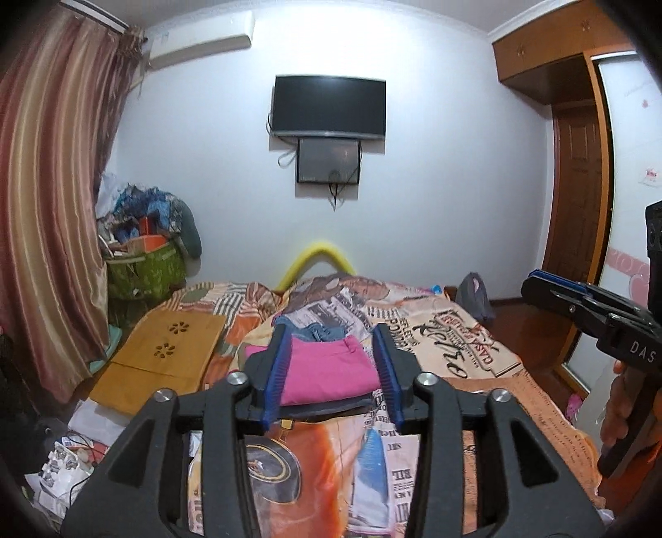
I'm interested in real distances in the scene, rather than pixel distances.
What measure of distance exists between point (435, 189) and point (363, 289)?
1.113 meters

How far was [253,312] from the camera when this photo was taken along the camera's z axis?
1.035 metres

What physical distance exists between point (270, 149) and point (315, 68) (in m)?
0.658

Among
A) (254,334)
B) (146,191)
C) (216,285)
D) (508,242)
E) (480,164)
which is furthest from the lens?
(508,242)

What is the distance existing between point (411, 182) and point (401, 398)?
1744 mm

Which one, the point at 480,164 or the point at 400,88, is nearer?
the point at 400,88

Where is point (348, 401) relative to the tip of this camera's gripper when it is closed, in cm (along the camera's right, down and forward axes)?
(3.4, 22.8, 31.3)

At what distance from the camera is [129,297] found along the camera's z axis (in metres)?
1.234

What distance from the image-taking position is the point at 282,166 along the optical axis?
153.2cm

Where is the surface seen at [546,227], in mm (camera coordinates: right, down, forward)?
(2030, -371, 1742)

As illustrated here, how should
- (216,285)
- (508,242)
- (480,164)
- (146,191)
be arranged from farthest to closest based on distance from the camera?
(508,242)
(480,164)
(146,191)
(216,285)

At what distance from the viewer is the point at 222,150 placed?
1457mm

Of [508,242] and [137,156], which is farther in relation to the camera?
[508,242]

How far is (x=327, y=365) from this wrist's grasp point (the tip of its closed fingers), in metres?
0.397

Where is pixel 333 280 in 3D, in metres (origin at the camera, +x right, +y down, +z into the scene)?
(0.007, 0.054, 0.995)

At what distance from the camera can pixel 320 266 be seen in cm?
174.5

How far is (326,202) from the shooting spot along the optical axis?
1629mm

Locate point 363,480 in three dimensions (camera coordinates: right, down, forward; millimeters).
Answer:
(46, 311, 270)

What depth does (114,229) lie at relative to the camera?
120.8 centimetres

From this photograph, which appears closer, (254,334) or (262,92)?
(254,334)

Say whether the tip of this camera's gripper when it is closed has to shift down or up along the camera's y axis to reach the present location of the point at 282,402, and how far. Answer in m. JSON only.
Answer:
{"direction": "down", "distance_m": 0.218}

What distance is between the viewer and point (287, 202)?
5.278 ft

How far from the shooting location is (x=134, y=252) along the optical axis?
3.868ft

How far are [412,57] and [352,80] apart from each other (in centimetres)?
55.3

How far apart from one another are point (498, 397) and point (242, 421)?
85 mm

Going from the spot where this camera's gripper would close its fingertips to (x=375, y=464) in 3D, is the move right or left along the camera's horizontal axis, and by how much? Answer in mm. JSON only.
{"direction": "right", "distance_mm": 66}

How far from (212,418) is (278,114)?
1659 mm
